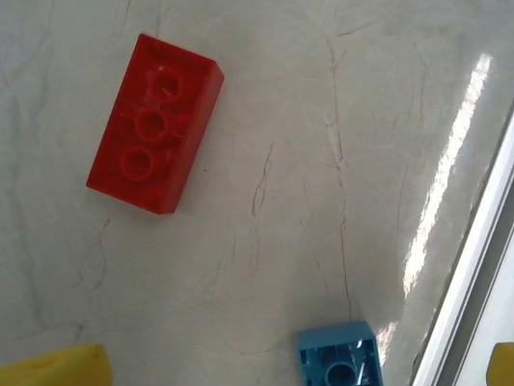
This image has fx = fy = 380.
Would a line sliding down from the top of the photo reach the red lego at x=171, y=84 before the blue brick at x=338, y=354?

yes

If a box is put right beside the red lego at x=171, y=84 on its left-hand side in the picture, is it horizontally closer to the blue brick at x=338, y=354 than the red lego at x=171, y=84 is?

no

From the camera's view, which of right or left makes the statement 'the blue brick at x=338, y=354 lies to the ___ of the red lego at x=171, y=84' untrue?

left

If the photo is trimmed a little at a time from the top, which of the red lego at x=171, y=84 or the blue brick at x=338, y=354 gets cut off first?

the red lego

